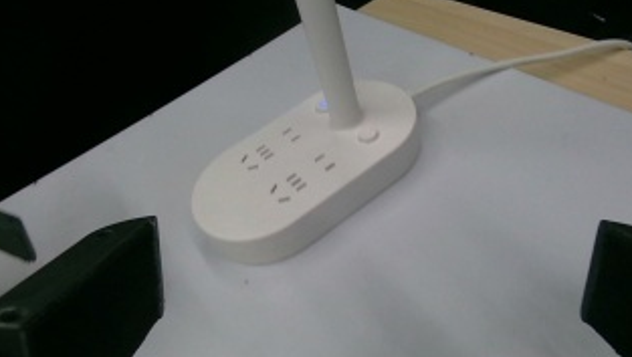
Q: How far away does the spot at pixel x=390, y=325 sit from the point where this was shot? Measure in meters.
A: Somewhere near 0.243 meters.
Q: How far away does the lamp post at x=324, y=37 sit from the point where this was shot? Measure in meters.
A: Somewhere near 0.270 meters.
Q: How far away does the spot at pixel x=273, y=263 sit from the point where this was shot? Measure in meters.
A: Somewhere near 0.295 meters.
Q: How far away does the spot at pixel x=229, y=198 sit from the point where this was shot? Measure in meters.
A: Somewhere near 0.305 meters.
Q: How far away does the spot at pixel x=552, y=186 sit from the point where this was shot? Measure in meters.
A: Somewhere near 0.278 meters.
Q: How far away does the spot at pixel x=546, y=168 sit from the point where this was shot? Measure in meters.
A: Somewhere near 0.288 meters.
